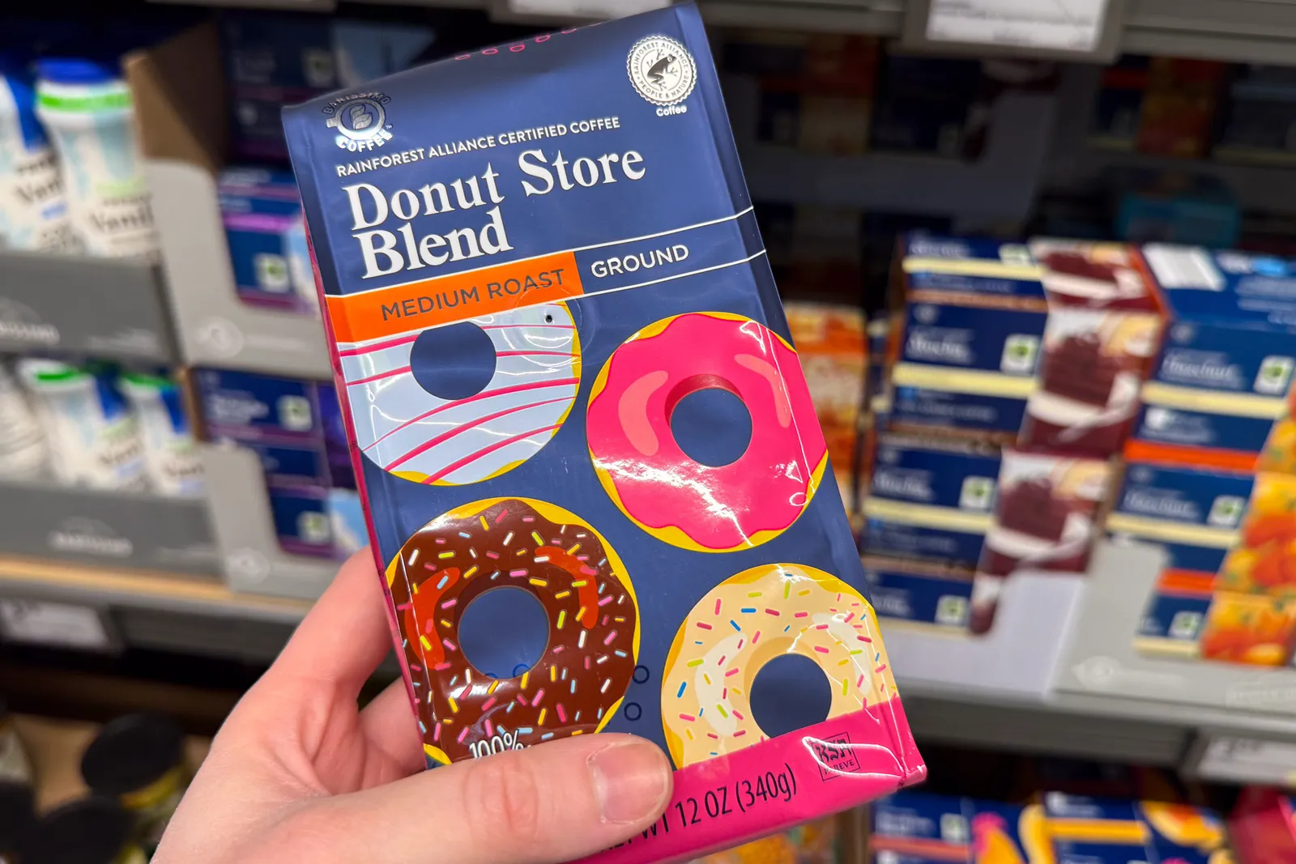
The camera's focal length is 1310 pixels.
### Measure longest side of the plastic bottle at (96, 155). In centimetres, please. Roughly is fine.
14

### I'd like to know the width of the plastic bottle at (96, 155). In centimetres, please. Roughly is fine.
6

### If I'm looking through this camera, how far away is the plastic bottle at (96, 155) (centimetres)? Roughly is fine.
94

